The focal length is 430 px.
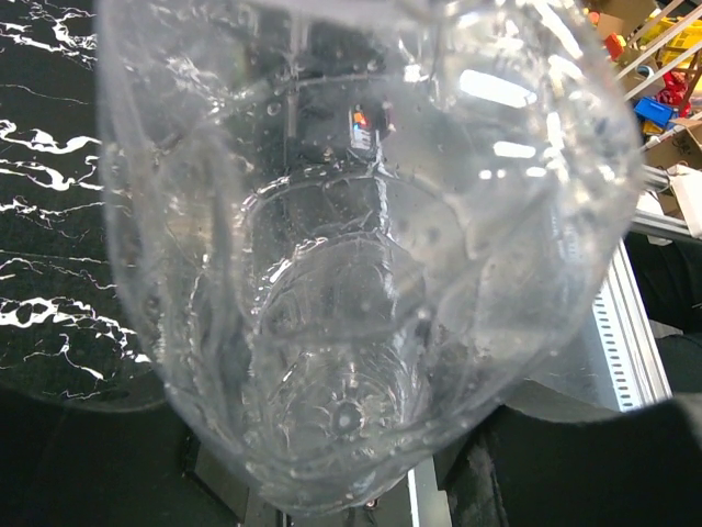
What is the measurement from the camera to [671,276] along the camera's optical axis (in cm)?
85.7

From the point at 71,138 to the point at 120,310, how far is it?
0.602 ft

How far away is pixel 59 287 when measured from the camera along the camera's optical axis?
367 mm

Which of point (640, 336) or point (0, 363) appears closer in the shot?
point (0, 363)

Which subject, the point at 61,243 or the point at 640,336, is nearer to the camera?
the point at 61,243

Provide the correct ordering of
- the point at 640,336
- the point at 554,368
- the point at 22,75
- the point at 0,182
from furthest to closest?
the point at 640,336 → the point at 554,368 → the point at 22,75 → the point at 0,182

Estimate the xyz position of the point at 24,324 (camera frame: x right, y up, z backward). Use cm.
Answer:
(-26.9, -4.7, -34.6)

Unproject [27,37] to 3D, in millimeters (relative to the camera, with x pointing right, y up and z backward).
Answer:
(-336, 238, -439)

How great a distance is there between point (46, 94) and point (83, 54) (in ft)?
0.224

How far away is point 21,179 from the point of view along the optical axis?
386 mm

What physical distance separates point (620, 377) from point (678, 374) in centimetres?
15.7

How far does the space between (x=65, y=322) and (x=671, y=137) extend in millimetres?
2382

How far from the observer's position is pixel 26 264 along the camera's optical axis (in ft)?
1.191

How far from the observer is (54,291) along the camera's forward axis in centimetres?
36.4

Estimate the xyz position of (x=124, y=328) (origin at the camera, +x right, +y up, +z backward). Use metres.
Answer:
(-0.202, -0.054, -0.376)

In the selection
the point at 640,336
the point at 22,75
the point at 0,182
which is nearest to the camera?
the point at 0,182

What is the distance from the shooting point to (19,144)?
39.6 centimetres

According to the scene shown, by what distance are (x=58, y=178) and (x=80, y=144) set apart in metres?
0.044

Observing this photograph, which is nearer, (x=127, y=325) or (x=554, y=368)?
(x=127, y=325)

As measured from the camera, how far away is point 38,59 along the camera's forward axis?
435mm

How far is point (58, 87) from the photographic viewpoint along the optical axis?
1.420 feet

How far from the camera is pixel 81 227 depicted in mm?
392

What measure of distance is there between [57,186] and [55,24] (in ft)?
0.658
